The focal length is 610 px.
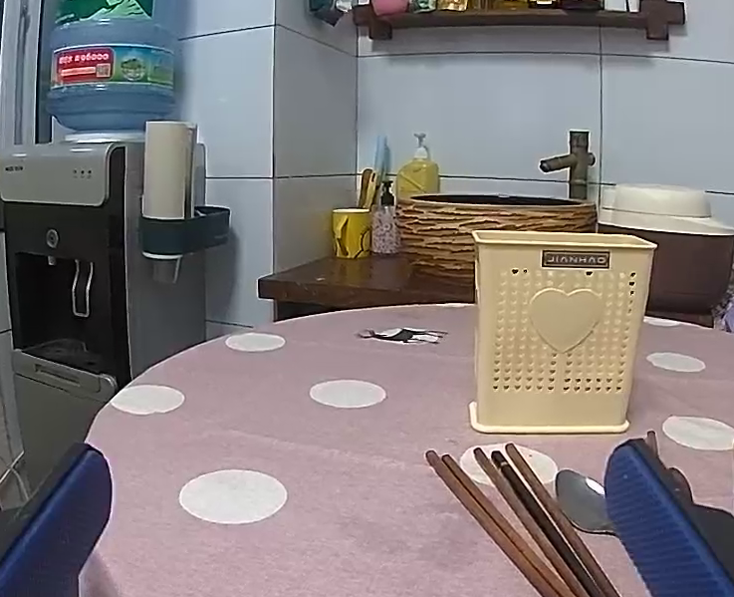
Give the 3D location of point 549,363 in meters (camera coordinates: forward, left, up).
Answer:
(0.459, -0.141, -0.051)

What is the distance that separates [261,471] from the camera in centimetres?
41.2

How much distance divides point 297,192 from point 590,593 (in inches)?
41.73

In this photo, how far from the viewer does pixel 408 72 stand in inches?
55.21

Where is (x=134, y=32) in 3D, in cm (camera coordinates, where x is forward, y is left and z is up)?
(97.9, 42.1, 48.0)

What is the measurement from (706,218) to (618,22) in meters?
0.587

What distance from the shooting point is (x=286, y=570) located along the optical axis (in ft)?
0.989

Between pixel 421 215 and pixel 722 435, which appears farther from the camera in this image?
pixel 421 215

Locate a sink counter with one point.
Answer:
[497,226]

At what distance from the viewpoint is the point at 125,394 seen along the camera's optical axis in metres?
0.539

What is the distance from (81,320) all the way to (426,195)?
0.729 m

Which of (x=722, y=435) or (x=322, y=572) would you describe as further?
(x=722, y=435)

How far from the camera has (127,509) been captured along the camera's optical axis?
34.8 centimetres

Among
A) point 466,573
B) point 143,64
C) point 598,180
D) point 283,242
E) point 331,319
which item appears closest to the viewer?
point 466,573

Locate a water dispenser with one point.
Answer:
[99,246]

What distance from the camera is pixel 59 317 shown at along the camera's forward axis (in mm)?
1075

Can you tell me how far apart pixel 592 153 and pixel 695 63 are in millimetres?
338

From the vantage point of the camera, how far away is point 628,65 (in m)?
1.213

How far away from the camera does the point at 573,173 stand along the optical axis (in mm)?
1233
